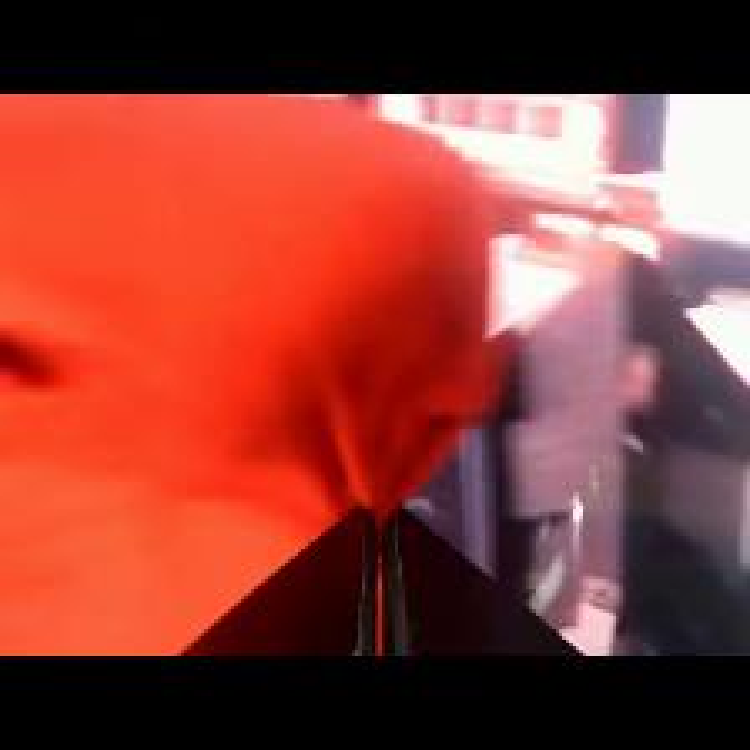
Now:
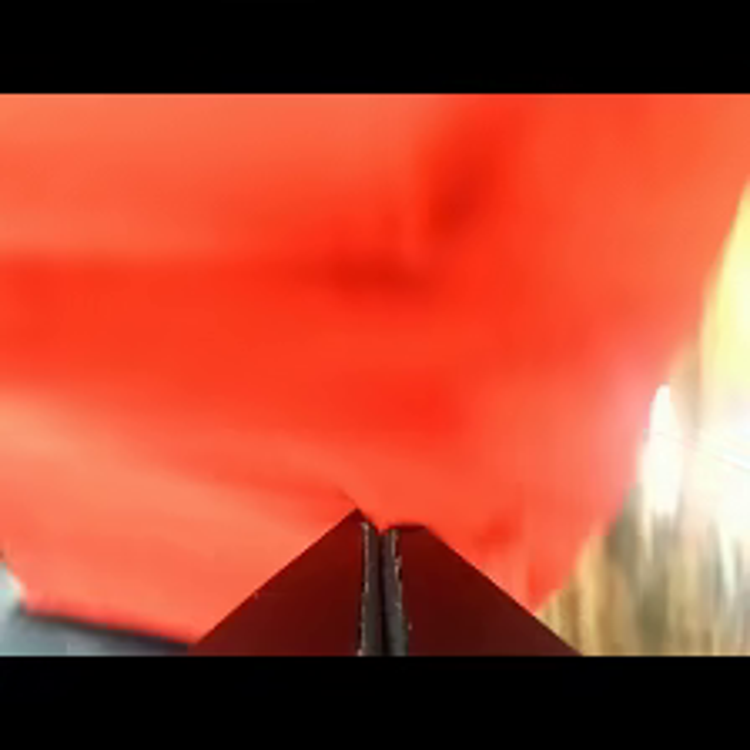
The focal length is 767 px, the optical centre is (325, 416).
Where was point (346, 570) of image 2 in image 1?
on the gripper
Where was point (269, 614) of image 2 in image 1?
on the gripper
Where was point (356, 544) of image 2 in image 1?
on the gripper
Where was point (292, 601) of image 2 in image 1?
on the gripper
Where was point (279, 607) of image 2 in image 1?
on the gripper
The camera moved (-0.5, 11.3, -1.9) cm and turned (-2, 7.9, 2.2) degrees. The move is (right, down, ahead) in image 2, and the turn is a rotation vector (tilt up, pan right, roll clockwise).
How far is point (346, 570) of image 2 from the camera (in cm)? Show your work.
Same point in image 1: it moves with the camera, so can't triangulate
Depth ≈ 12.7 cm
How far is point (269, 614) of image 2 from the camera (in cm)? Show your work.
Same point in image 1: it moves with the camera, so can't triangulate
Depth ≈ 11.0 cm
